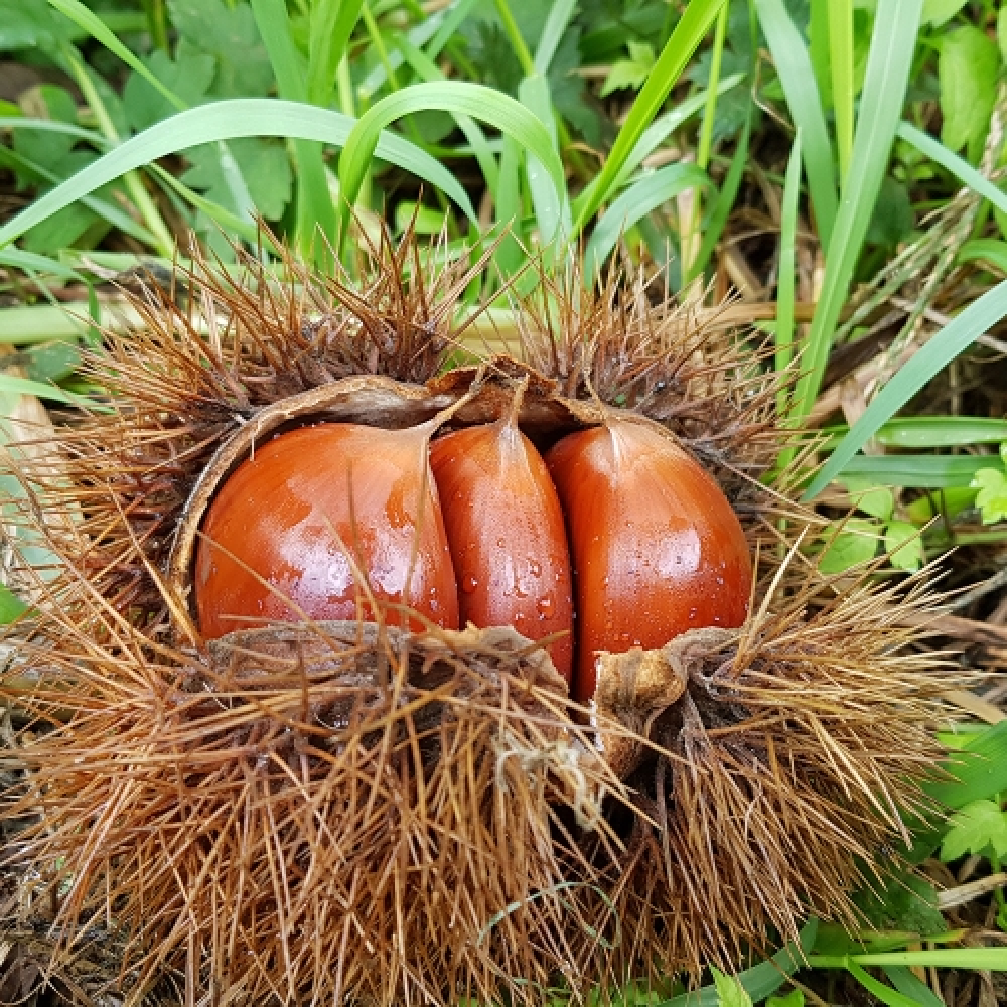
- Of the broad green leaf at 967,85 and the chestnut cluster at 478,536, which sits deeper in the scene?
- the broad green leaf
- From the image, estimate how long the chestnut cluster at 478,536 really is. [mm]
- 59 mm
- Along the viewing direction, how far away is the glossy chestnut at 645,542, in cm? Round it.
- 18 cm
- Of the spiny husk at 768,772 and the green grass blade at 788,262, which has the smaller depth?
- the spiny husk
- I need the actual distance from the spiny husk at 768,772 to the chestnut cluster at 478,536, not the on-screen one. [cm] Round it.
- 4 cm
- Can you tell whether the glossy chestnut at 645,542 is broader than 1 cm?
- yes
